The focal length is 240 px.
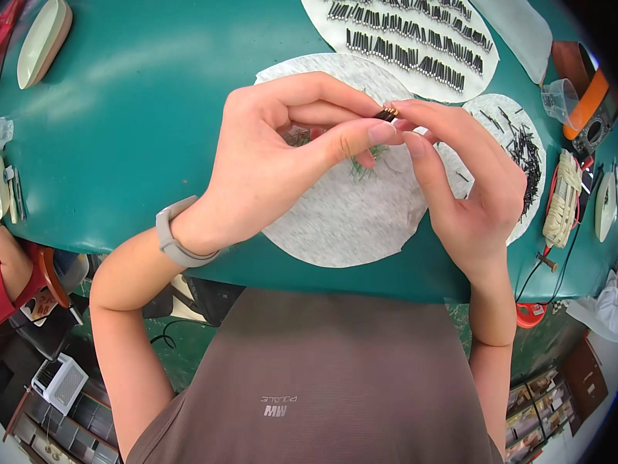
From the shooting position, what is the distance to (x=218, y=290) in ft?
1.508

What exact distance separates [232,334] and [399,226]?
8.61 inches

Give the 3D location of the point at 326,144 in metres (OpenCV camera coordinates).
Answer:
(0.010, -0.047, 0.123)

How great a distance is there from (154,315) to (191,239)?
491 millimetres

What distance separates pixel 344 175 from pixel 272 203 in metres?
0.095

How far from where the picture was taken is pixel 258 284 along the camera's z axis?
1.055 ft

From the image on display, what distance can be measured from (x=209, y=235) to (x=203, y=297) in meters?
0.358

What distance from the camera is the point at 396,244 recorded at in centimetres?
23.0

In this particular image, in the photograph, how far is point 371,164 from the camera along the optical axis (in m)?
0.158

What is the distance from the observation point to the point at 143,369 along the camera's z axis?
0.548ft

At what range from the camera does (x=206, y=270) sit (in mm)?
321

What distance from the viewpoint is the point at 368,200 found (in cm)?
21.3

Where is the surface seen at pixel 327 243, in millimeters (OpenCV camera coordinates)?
(17, 11, 230)

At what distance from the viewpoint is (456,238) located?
0.135m

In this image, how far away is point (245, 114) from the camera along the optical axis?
0.107 metres

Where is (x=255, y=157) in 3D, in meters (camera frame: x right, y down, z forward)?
(-0.027, -0.039, 0.118)
